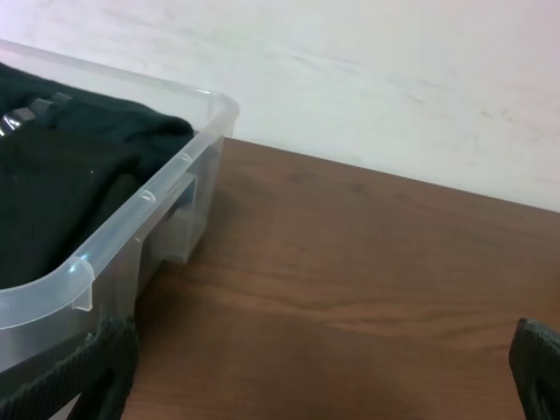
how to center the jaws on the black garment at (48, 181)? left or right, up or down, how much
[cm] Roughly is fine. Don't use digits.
thirteen centimetres left, one centimetre up

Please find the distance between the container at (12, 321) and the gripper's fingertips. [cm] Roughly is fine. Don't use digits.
eleven centimetres

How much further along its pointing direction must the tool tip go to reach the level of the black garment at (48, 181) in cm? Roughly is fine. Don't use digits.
ten centimetres

